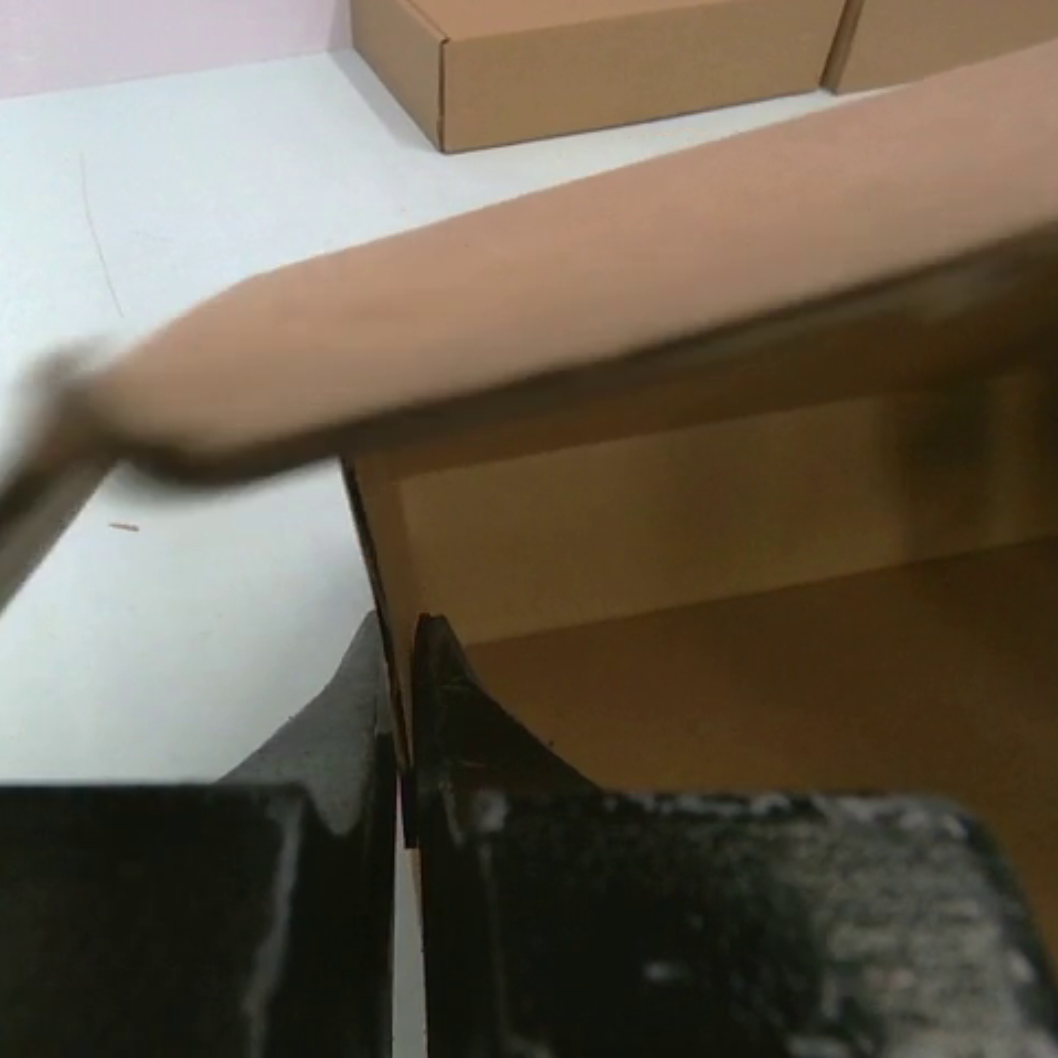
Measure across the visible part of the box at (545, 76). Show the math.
True size ≈ 27.7 cm
Edge pixels: (380, 76), (818, 76)
Size in pixels = 818 − 380 = 438 px
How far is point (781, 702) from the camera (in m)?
0.254
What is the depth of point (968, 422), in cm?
26.3
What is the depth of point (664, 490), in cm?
25.4
